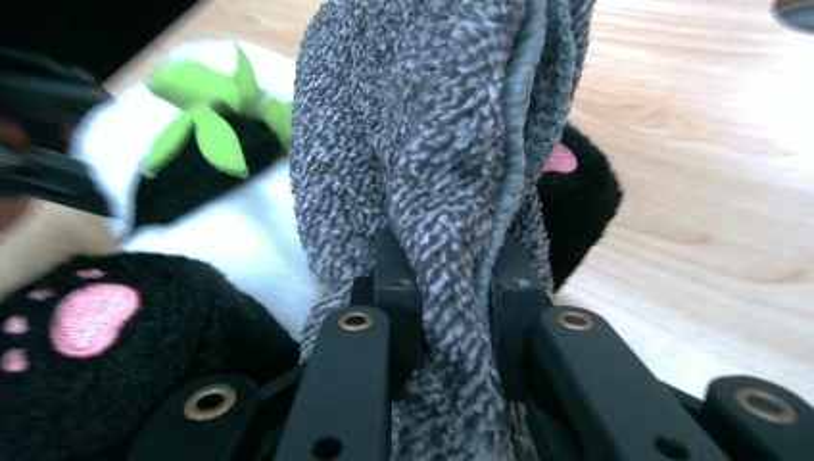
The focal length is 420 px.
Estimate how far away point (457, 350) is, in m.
0.072
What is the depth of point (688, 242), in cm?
18.4
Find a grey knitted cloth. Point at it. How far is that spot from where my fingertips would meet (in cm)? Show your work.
Where the fingertips would meet: pixel (439, 254), depth ~ 11.2 cm
Grey knitted cloth: pixel (436, 79), depth ~ 8.1 cm
Forward = object depth - fingertip depth = 8.1 - 11.2 = -3.1 cm
Right of the fingertips ~ -0.3 cm
Down from the fingertips ~ -3.6 cm
Distance = sqrt(forward**2 + right**2 + down**2) = sqrt((-3.1)**2 + (-0.3)**2 + (-3.6)**2) = 4.8 cm
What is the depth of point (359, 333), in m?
0.069
